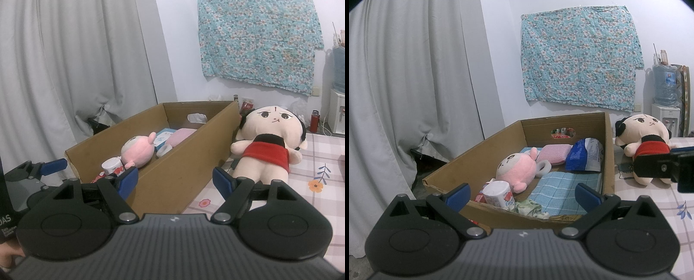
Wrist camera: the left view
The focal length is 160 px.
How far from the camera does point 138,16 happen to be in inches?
58.45

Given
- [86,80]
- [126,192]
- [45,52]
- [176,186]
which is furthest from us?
[86,80]

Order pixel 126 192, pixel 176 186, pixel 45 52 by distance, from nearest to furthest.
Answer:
1. pixel 126 192
2. pixel 176 186
3. pixel 45 52

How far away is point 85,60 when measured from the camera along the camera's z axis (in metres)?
1.283

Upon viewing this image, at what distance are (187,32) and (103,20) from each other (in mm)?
968

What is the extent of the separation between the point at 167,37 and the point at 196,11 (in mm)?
728

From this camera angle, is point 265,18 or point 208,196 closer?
point 208,196

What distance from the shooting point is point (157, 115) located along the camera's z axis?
1.783 feet

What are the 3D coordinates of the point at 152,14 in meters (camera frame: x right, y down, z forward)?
(-0.226, -1.326, 1.378)

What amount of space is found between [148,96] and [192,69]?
60.3 centimetres

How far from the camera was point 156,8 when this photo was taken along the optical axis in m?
1.324

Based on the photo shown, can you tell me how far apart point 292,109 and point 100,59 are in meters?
1.977

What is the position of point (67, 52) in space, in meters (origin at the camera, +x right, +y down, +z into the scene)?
(-0.994, -0.788, 1.136)

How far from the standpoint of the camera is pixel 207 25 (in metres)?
1.600

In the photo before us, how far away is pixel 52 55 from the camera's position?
40.36 inches

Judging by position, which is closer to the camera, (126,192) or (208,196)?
(126,192)

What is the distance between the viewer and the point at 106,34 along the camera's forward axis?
135.1 centimetres

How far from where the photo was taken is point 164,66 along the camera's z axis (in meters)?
1.589

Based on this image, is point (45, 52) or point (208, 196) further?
point (45, 52)

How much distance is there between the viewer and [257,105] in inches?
64.46

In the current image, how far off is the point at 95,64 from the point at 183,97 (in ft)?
3.295

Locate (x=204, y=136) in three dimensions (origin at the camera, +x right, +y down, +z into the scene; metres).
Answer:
(0.057, 0.000, 0.289)

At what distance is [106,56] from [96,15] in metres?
0.508
